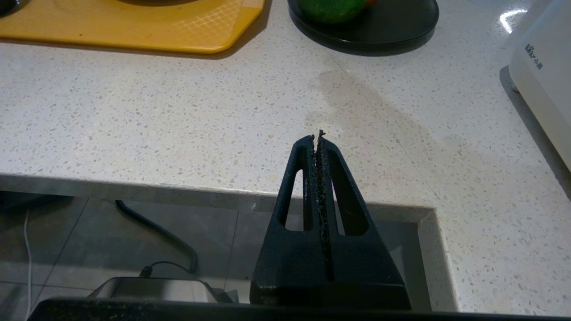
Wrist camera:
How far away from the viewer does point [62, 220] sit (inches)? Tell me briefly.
The z-distance from the camera to point [62, 220] is 43 inches.

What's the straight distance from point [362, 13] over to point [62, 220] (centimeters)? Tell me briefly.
The real-world distance between point [362, 13] and point [62, 220] is approximately 129 centimeters.

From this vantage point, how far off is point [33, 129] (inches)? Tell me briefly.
From the viewpoint of this photo, point [33, 129] is 11 inches away.

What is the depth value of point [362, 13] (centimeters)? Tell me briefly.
Seen from the camera, point [362, 13] lies at a depth of 38 centimeters.

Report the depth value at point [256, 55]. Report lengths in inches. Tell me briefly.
In camera coordinates, point [256, 55] has a depth of 13 inches.

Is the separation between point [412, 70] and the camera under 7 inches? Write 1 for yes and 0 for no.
0

